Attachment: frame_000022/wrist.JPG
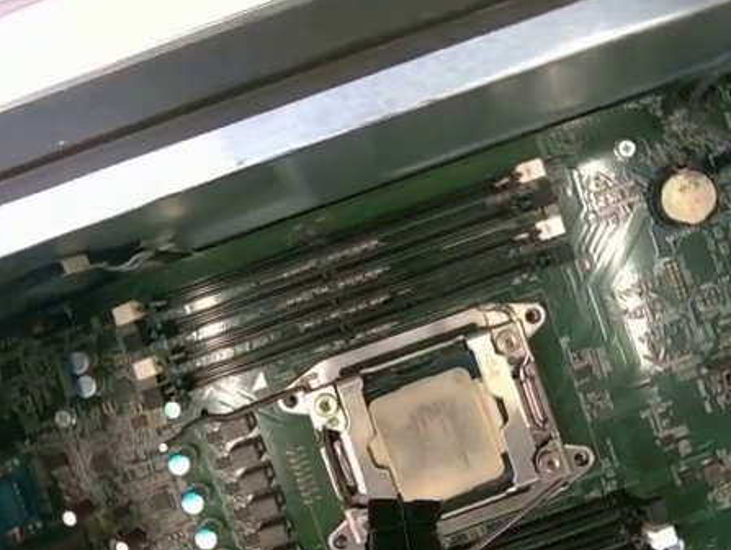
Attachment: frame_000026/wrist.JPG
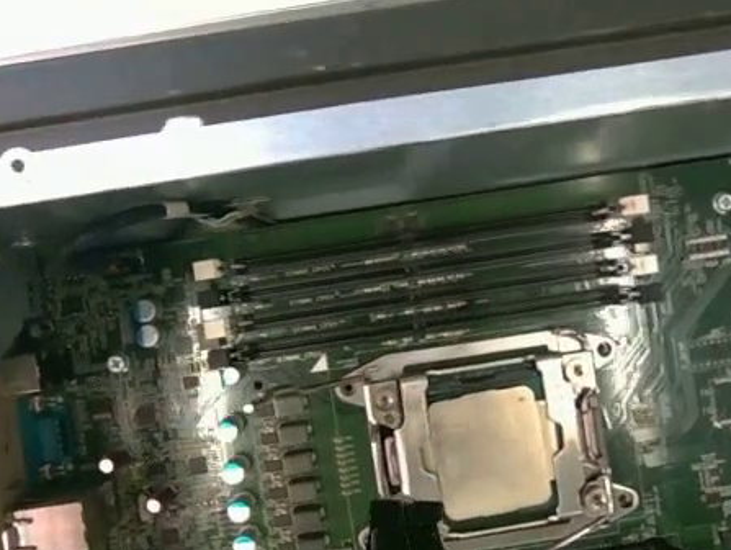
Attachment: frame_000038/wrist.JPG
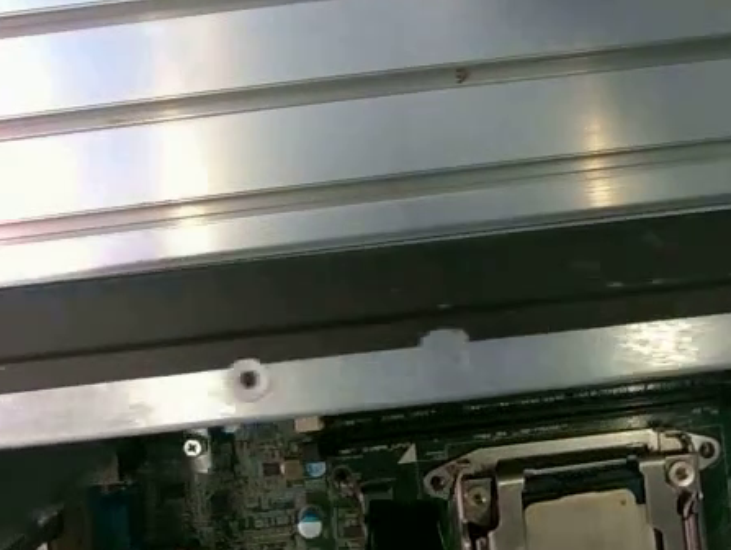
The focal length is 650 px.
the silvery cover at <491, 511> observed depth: 218 mm
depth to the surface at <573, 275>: 74 mm
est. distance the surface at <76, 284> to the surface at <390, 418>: 163 mm
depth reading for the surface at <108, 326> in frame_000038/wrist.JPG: 74 mm
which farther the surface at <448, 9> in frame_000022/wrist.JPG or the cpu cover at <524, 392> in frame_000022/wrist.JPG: the cpu cover at <524, 392> in frame_000022/wrist.JPG
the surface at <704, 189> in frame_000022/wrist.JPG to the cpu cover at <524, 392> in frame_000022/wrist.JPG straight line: 97 mm
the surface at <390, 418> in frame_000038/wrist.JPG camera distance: 224 mm
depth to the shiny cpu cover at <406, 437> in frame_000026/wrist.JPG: 227 mm
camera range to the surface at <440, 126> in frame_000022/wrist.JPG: 173 mm
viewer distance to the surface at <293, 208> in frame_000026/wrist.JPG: 235 mm
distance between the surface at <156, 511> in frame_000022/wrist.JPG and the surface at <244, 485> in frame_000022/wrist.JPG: 37 mm
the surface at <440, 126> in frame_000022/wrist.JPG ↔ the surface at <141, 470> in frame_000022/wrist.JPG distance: 166 mm
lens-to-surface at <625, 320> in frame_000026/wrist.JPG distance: 236 mm
